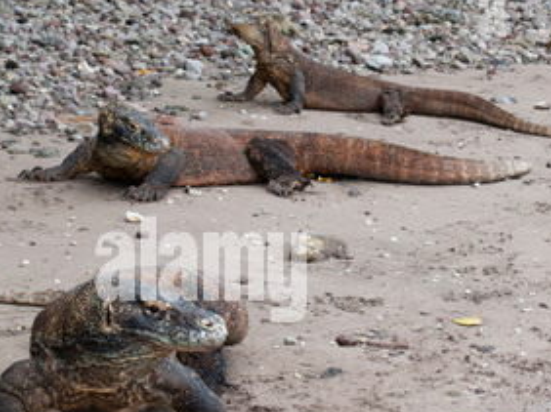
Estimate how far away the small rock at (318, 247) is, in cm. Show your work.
Opposite edges: (286, 248), (348, 248)
Real size ≈ 35.5 cm
Size in pixels = 348 - 286 = 62 px
Focal length ≈ 1300 px
Depth = focal length × real size / size in pixels = 1300 × 35.5 / 62 = 744.4 cm
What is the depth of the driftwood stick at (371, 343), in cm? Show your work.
Opposite edges: (334, 340), (407, 344)
Real size ≈ 34.0 cm
Size in pixels = √((407 - 334)² + (344 - 340)²) = 73 px
Depth = focal length × real size / size in pixels = 1300 × 34.0 / 73 = 605.5 cm
